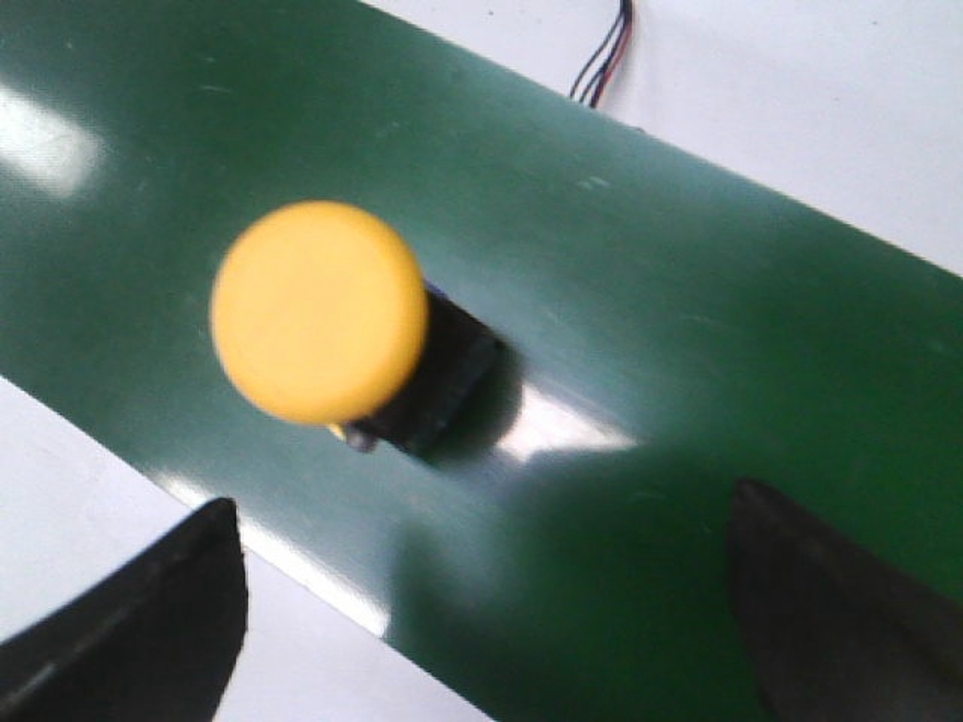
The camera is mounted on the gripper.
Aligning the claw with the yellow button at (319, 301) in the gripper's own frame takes 3.0 cm left and 3.4 cm up.
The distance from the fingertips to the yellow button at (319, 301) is 4.9 cm.
